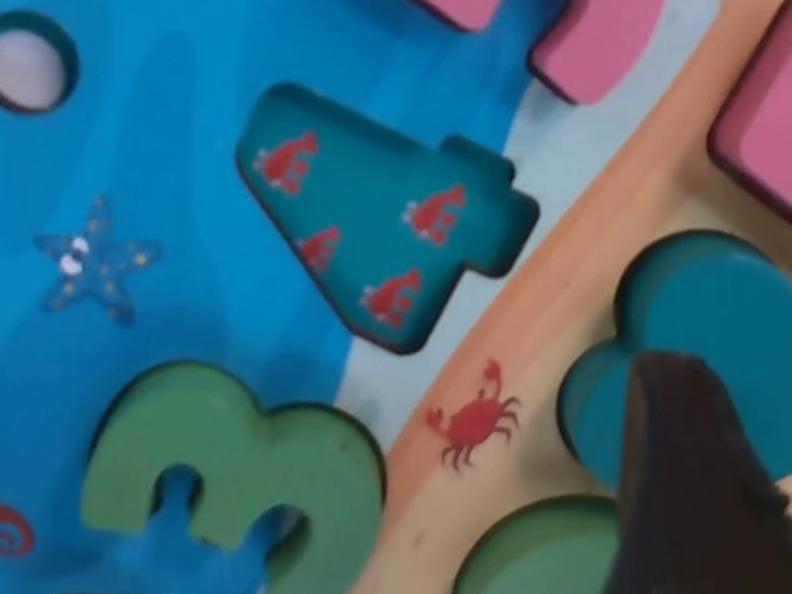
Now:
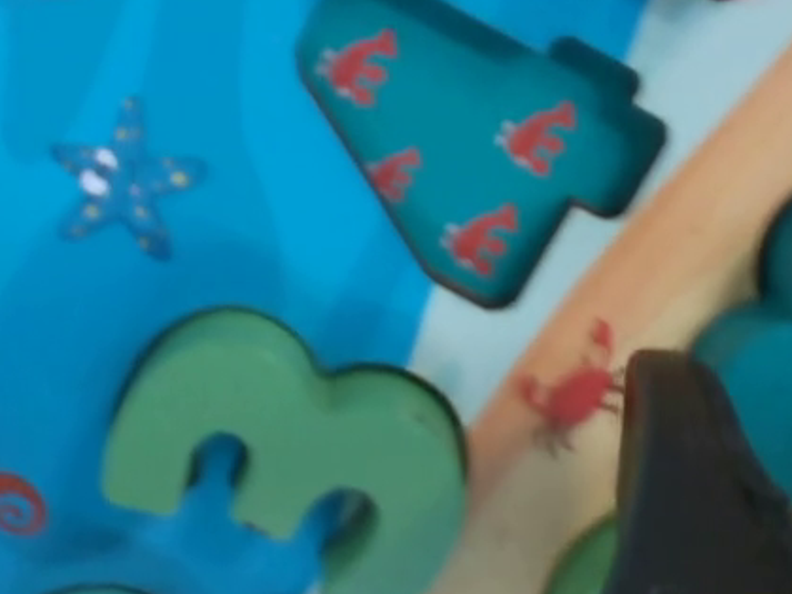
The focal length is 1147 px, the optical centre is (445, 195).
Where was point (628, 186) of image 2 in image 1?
[510, 251]
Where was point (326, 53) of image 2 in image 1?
[260, 153]
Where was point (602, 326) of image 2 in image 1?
[493, 365]
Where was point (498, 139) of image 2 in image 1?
[403, 216]
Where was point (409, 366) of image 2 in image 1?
[335, 403]
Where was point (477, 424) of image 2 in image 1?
[393, 448]
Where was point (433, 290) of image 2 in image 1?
[354, 341]
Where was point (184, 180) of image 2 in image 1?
[145, 260]
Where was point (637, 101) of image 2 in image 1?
[515, 184]
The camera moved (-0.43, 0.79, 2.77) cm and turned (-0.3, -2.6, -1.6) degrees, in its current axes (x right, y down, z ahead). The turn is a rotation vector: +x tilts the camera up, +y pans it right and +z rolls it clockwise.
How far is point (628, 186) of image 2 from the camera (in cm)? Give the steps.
Same point in image 1: (510, 251)
Lens distortion: small
Corrected for the turn = (510, 251) rotated by (0.3, 2.6, 1.6) degrees = (561, 248)
Shift in x = 561 − 628 = -67 px
Pixels from centre = 561 − 445 = 116 px
Depth = (focal length × move right − pixels from centre × move ahead) ÷ shift = (1147 × (-0.43) − 116 × 2.77) ÷ (-67) = (-493.21 − 321.32) ÷ (-67) = -814.53 ÷ (-67) = 12.2 cm
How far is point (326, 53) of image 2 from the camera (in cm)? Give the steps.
Same point in image 1: (260, 153)
Lens distortion: small
Corrected for the turn = (260, 153) rotated by (0.3, 2.6, 1.6) degrees = (314, 143)
Shift in y = 143 − 53 = 90 px
Pixels from centre = 143 − 195 = -52 px
Depth = (focal length × move down − pixels from centre × move ahead) ÷ shift = (1147 × 0.79 − (-52) × 2.77) ÷ 90 = (906.13 − (-144.04)) ÷ 90 = 1050.17 ÷ 90 = 11.7 cm
